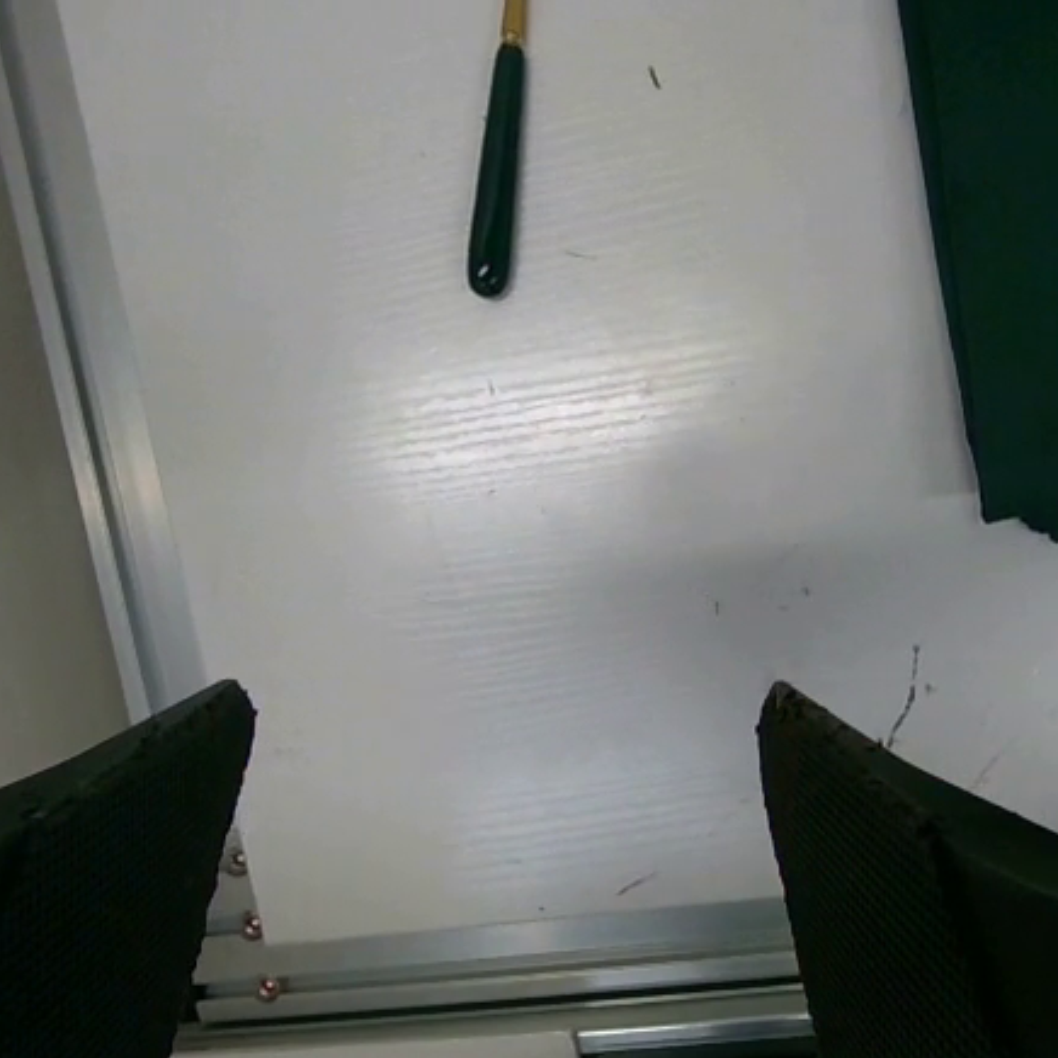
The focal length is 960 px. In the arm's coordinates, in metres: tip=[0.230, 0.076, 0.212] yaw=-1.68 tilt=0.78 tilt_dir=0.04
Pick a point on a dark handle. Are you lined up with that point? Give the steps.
Dark handle: at (491, 207)
Going straight down, the gripper lands at: (603, 574)
Gap right in the image ≈ -0.039 m
Gap up in the image ≈ 0.127 m
Image right, in the arm's axes = (cos(yaw), sin(yaw)) = (cos(-1.68), sin(-1.68)) = (-0.109, -0.994)
Image up, in the arm's axes = (-sin(yaw), cos(yaw)) = (0.994, -0.109)
Move = gap right × image right + gap up × image up = -0.039 × (-0.109, -0.994) + 0.127 × (0.994, -0.109) = (0.130, 0.025) m
Goal = tip + move = (0.230, 0.076) + (0.130, 0.025) = (0.360, 0.101) m
Distance to move = √(0.130² + 0.025²) = 0.132 m
Lined up (within 0.02 m)? 0.132 ≥ 0.02, so no
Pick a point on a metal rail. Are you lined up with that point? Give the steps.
Metal rail: at (100, 486)
Going straight down, the gripper lands at: (603, 574)
Gap right in the image ≈ -0.202 m
Gap up in the image ≈ 0.031 m
Image right, in the arm's axes = (cos(yaw), sin(yaw)) = (cos(-1.68), sin(-1.68)) = (-0.109, -0.994)
Image up, in the arm's axes = (-sin(yaw), cos(yaw)) = (0.994, -0.109)
Move = gap right × image right + gap up × image up = -0.202 × (-0.109, -0.994) + 0.031 × (0.994, -0.109) = (0.053, 0.197) m
Goal = tip + move = (0.230, 0.076) + (0.053, 0.197) = (0.283, 0.273) m
Distance to move = √(0.053² + 0.197²) = 0.204 m
Lined up (within 0.02 m)? 0.204 ≥ 0.02, so no
